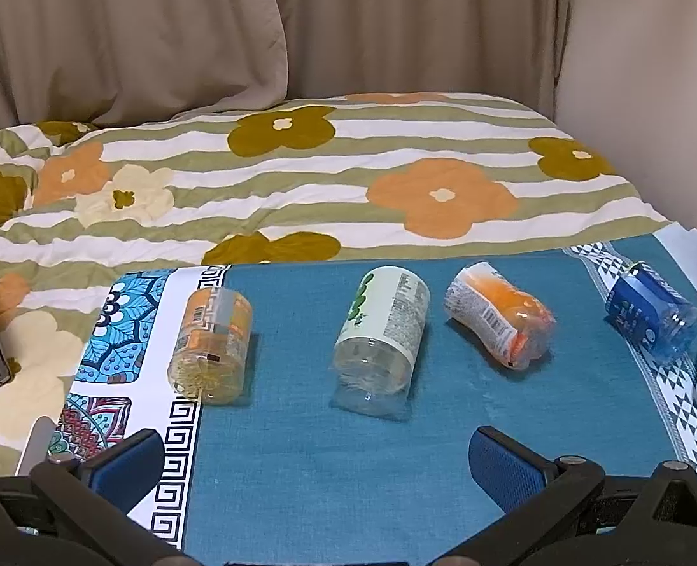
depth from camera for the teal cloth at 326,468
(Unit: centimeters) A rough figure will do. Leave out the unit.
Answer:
32
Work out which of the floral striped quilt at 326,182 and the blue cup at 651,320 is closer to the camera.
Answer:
blue cup
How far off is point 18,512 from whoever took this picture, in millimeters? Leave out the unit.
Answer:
73
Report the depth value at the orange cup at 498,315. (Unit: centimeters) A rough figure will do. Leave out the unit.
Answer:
36
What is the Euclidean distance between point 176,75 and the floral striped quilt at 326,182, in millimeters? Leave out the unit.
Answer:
732
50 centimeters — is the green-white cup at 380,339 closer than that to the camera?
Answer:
yes
